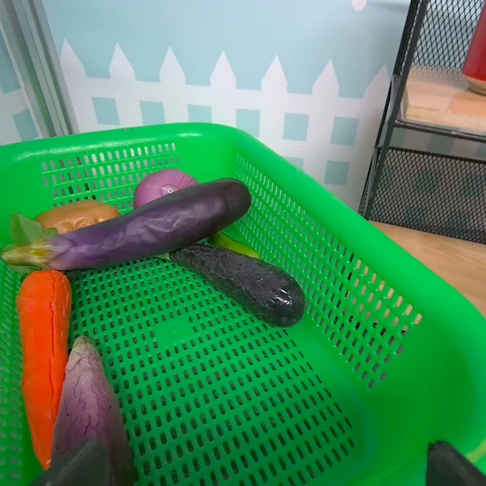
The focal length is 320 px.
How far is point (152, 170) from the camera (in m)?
0.351
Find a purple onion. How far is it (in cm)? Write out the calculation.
Location: (165, 181)
Edges: (134, 194), (186, 173)
Apparent size = √((186 − 134)² + (194 − 173)²) = 56 px
Physical size ≈ 5.5 cm
Distance = focal length × physical size ÷ apparent size = 320 × 5.5 ÷ 56 = 31.4 cm
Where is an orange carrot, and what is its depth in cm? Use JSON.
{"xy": [43, 302], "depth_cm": 23.9}
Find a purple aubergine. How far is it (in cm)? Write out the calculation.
Location: (191, 214)
Edges: (40, 267), (250, 194)
Apparent size = √((250 − 40)² + (267 − 194)²) = 222 px
Physical size ≈ 18.3 cm
Distance = focal length × physical size ÷ apparent size = 320 × 18.3 ÷ 222 = 26.4 cm
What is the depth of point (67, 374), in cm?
20.8
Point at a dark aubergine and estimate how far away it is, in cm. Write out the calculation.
Location: (246, 278)
Edges: (195, 244), (302, 315)
Apparent size = √((302 − 195)² + (315 − 244)²) = 128 px
Physical size ≈ 11.2 cm
Distance = focal length × physical size ÷ apparent size = 320 × 11.2 ÷ 128 = 28.0 cm
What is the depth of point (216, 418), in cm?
21.8
